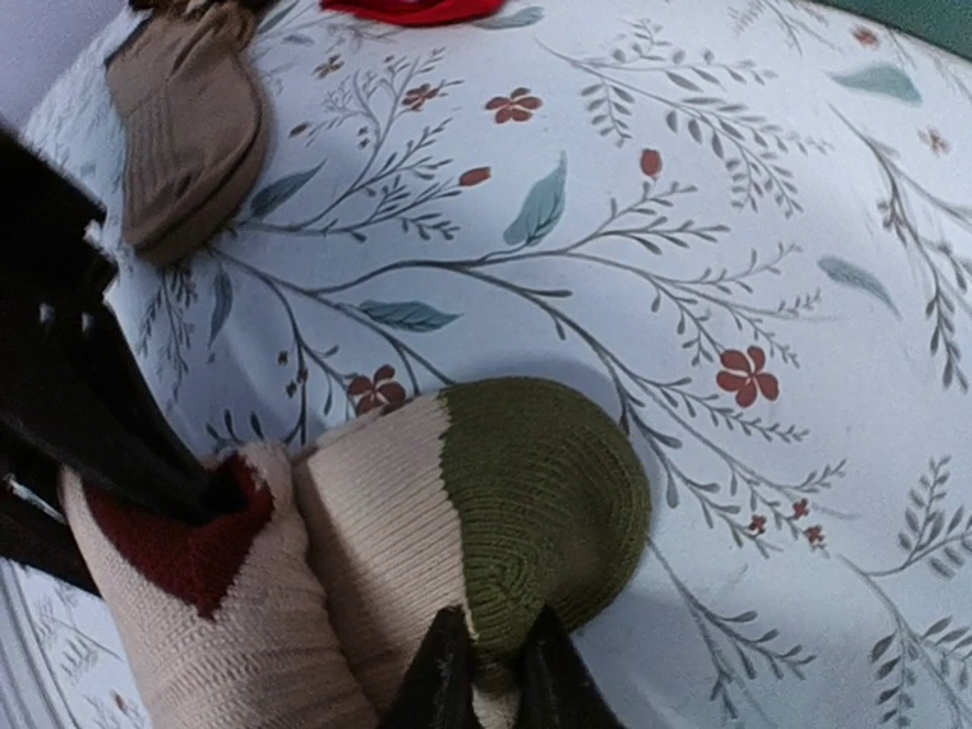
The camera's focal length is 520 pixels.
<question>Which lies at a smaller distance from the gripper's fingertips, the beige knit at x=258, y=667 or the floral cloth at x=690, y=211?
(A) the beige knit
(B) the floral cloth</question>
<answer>A</answer>
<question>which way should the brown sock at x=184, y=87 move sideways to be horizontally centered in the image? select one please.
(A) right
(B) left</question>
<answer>A</answer>
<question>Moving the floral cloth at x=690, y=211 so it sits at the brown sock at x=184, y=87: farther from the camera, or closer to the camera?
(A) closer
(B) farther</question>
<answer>B</answer>
